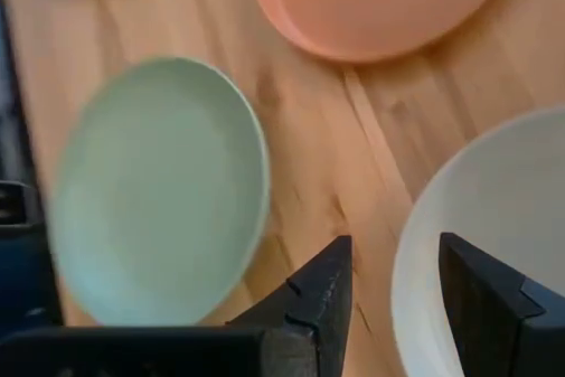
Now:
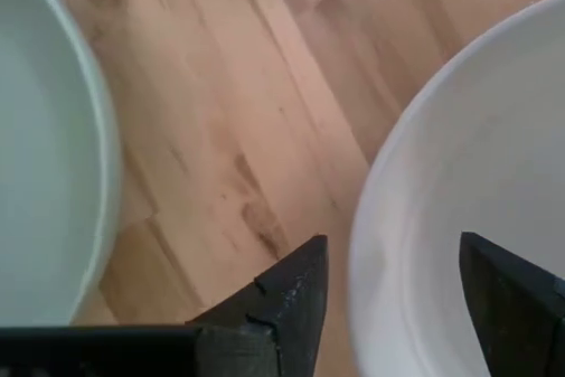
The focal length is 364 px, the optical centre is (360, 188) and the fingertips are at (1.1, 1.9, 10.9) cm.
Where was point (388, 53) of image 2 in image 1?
[430, 138]
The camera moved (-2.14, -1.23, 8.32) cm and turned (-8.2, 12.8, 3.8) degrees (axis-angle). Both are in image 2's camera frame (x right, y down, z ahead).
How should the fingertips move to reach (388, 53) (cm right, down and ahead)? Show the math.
In image 1: (430, 138)
Lens distortion: small
Without the rotation = (430, 138) rotated by (8.2, -12.8, -3.8) degrees = (343, 83)
Shift in x = 343 - 388 = -45 px
Pixels from centre = 343 - 360 = -17 px
Depth = (focal length * move right - pixels from centre * move ahead) / shift = (364 * (-2.14) - (-17) * 8.32) / (-45) = (-778.96 - (-141.44)) / (-45) = -637.52 / (-45) = 14.2 cm
Right of the camera = (x - centre x) * depth / focal length = (388 - 360) * 14.2 / 364 = 1.1 cm
Down from the camera = (y - centre y) * depth / focal length = (53 - 188) * 14.2 / 364 = -5.3 cm
From the fingertips = (right, down, depth) - fingertips = (1.1, -5.3, 14.2) - (1.1, 1.9, 10.9) = (0.0, -7.2, 3.3) cm
If I closed now, would that point be between the fingertips? no
